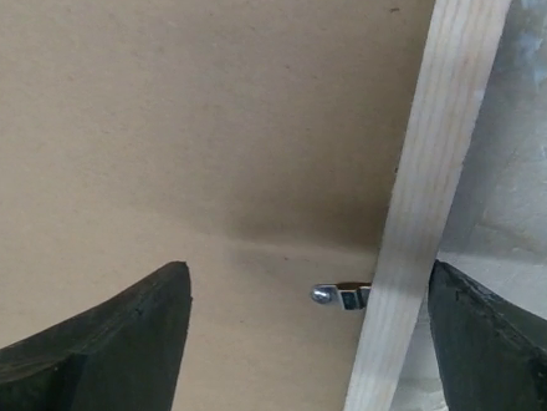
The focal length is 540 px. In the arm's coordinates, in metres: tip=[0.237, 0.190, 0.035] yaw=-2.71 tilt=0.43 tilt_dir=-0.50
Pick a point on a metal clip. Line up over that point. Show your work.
Metal clip: at (349, 294)
Where the gripper would land: (326, 235)
Gap right in the picture ≈ 0.008 m
Gap up in the picture ≈ -0.020 m
Picture right, in the arm's axes = (cos(yaw), sin(yaw)) = (cos(-2.71), sin(-2.71)) = (-0.908, -0.418)
Picture up, in the arm's axes = (-sin(yaw), cos(yaw)) = (0.418, -0.908)
Move = gap right × picture right + gap up × picture up = 0.008 × (-0.908, -0.418) + (-0.020) × (0.418, -0.908) = (-0.016, 0.015) m
New position = tip + move = (0.237, 0.190) + (-0.016, 0.015) = (0.221, 0.205) m
Distance to move = √((-0.016)² + 0.015²) = 0.022 m
Lined up before moving (within 0.02 m)? 0.022 ≥ 0.02, so no
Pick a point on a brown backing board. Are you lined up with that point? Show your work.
Brown backing board: at (101, 55)
Where the gripper would land: (326, 235)
Gap right in the picture ≈ -0.066 m
Gap up in the picture ≈ 0.052 m
Picture right, in the arm's axes = (cos(yaw), sin(yaw)) = (cos(-2.71), sin(-2.71)) = (-0.908, -0.418)
Picture up, in the arm's axes = (-sin(yaw), cos(yaw)) = (0.418, -0.908)
Move = gap right × picture right + gap up × picture up = -0.066 × (-0.908, -0.418) + 0.052 × (0.418, -0.908) = (0.082, -0.020) m
New position = tip + move = (0.237, 0.190) + (0.082, -0.020) = (0.319, 0.170) m
Distance to move = √(0.082² + (-0.020)²) = 0.084 m
Lined up (within 0.02 m)? 0.084 ≥ 0.02, so no
